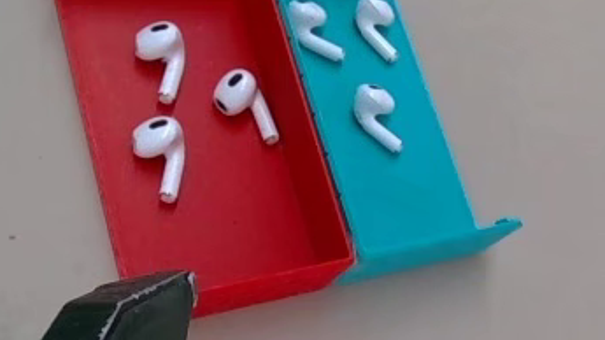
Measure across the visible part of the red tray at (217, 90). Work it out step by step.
Physical span ≈ 8.0 cm
Edge pixels: (84, 122), (297, 71)
Span in pixels = √((297 - 84)² + (122 - 71)²) = 219 px
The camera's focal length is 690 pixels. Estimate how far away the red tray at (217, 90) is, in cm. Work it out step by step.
Distance = focal length · physical span / span in pixels = 690 · 8.0 / 219 = 25.2 cm
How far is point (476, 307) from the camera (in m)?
0.284
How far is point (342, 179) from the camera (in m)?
0.283
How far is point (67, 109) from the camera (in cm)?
25.1
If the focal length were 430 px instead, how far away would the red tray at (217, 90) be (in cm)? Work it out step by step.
Distance = focal length · physical span / span in pixels = 430 · 8.0 / 219 = 15.7 cm
